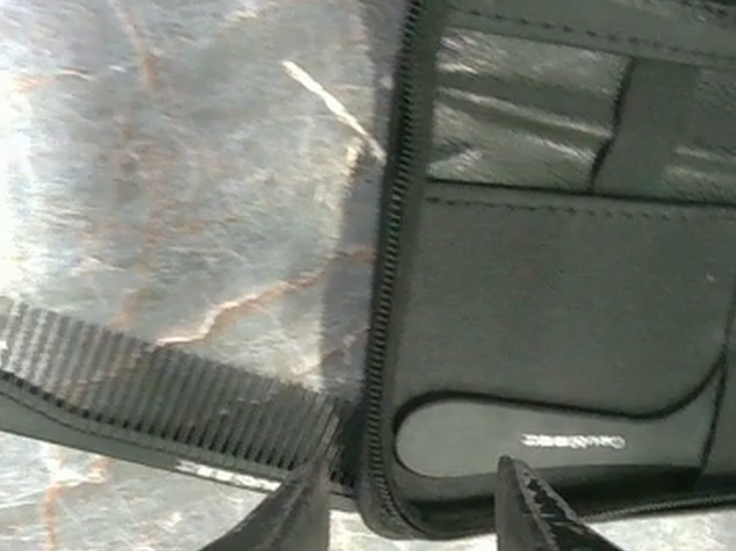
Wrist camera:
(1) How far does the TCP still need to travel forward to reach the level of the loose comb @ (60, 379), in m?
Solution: 0.029
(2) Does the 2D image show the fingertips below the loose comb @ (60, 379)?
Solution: yes
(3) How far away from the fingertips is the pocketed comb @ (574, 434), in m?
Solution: 0.078
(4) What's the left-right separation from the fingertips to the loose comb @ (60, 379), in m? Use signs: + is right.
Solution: -0.075
